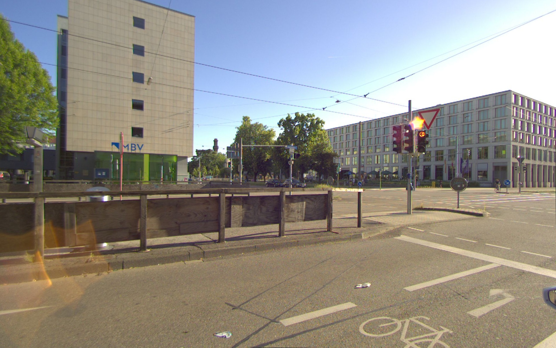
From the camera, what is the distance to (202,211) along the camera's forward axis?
18.3 feet

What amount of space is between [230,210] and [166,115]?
1398 inches

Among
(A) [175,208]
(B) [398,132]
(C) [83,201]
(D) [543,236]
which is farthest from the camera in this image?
(B) [398,132]

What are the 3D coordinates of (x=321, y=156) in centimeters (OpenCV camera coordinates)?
(873, -402, 6075)

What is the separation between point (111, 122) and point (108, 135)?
1.48m

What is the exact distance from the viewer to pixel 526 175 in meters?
75.7

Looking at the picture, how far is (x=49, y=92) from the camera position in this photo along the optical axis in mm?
27631

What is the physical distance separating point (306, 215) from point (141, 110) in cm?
3534

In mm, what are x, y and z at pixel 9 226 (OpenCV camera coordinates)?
(-3985, 712, 4191)

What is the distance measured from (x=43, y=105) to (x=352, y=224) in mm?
32366

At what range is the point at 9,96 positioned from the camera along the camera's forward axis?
22.1 m

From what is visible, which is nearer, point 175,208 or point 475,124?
point 175,208

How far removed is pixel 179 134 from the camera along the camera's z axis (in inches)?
1508

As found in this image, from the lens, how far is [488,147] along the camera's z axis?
7316 centimetres

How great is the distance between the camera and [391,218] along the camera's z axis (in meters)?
9.76

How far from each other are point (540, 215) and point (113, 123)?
128 feet

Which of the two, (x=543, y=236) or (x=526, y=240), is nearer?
(x=526, y=240)

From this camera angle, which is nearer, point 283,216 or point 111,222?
point 111,222

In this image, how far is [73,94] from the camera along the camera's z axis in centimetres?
3246

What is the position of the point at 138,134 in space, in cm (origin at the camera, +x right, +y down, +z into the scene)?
(-1785, -500, 3590)

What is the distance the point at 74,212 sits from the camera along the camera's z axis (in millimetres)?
4572

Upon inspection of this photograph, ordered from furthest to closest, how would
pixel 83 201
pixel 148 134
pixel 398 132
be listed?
1. pixel 148 134
2. pixel 398 132
3. pixel 83 201

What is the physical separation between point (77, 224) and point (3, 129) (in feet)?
89.6
